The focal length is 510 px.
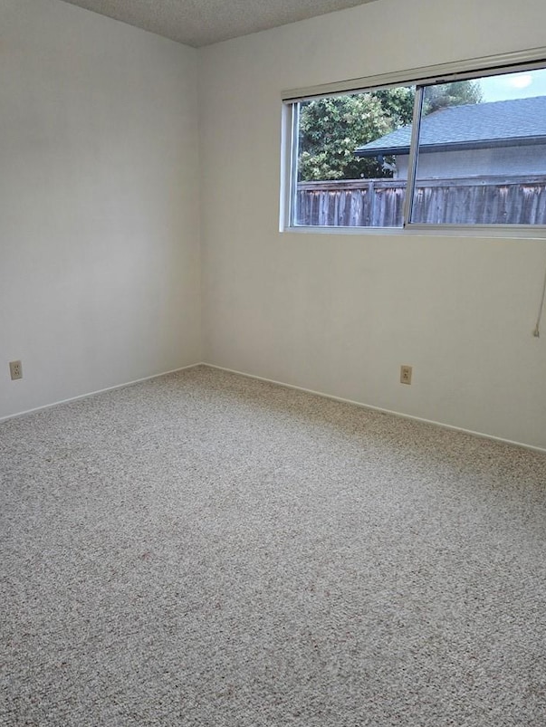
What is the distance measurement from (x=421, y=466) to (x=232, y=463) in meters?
0.96

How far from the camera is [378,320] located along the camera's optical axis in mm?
3218

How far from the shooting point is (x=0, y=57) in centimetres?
274

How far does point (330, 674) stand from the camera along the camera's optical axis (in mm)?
1403

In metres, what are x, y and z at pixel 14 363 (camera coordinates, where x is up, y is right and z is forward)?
(0.00, -1.56, 3.09)

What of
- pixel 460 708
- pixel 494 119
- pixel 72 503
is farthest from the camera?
pixel 494 119

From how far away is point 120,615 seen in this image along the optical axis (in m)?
1.60

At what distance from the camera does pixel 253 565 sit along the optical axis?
184 cm

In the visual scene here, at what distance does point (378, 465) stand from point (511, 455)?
0.73 m

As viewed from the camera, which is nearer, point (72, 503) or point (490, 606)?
point (490, 606)

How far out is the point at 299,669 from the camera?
55.7 inches

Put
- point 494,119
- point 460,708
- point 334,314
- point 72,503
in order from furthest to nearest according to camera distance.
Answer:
point 334,314
point 494,119
point 72,503
point 460,708

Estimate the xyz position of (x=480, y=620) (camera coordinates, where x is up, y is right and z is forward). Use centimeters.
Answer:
(-80, 65, 159)

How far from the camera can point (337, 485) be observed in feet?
7.88

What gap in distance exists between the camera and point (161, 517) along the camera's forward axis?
6.95 ft

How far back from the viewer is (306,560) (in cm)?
187

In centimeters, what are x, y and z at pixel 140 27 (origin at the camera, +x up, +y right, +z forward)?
(216, -85, 332)

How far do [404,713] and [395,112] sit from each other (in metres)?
2.92

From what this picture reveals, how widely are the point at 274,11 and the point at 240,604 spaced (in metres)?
3.13

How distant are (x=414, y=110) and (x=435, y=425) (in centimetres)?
181

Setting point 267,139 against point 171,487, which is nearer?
point 171,487

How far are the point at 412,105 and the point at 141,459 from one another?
2447mm

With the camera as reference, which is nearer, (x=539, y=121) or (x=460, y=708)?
(x=460, y=708)
